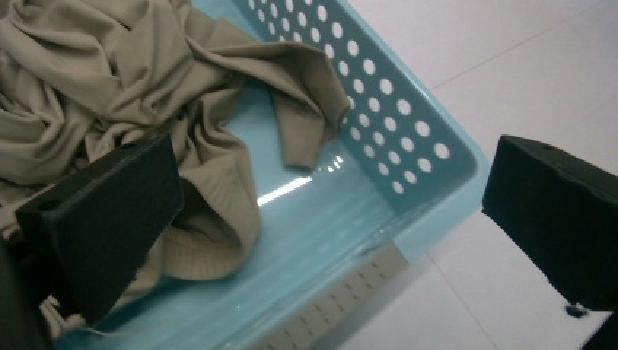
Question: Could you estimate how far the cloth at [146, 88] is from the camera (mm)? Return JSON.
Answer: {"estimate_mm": 155}

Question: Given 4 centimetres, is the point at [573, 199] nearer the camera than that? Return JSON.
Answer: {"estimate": false}

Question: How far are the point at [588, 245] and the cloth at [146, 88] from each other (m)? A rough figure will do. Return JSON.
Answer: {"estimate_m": 0.17}

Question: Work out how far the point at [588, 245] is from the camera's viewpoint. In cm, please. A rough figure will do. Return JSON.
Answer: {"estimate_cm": 6}

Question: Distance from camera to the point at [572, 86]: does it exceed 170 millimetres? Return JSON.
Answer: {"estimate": true}

